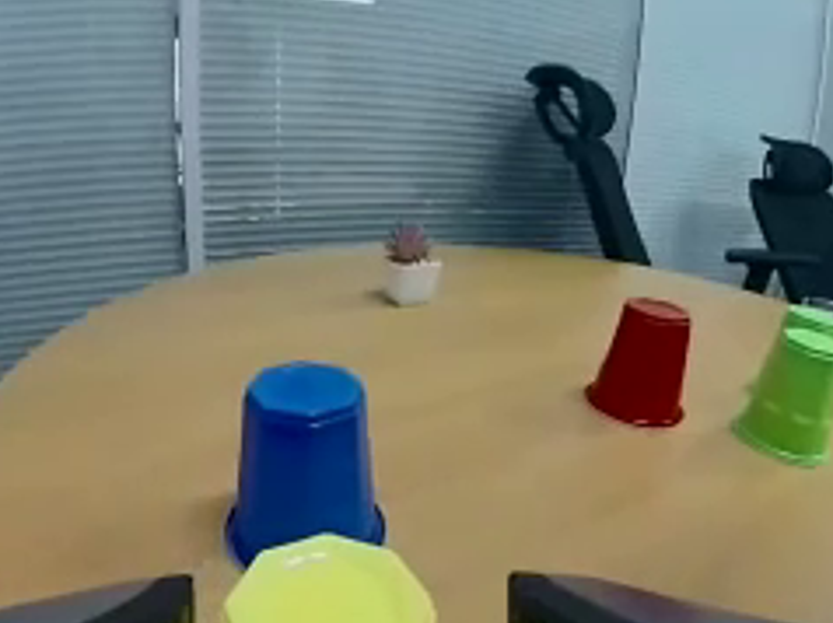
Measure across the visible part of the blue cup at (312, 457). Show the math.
True span ≈ 5.3 cm
Edge pixels: (238, 469), (369, 448)
Apparent span = sqrt((369 - 238)^2 + (469 - 448)^2) = 133 px
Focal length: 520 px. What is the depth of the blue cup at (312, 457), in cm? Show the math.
Distance from the camera = focal length * true span / apparent span = 520 * 5.3 / 133 = 20.7 cm
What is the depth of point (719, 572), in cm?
21.1
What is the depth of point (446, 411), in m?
0.355
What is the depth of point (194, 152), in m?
0.911
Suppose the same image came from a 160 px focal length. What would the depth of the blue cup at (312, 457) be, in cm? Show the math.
Distance from the camera = focal length * true span / apparent span = 160 * 5.3 / 133 = 6.4 cm
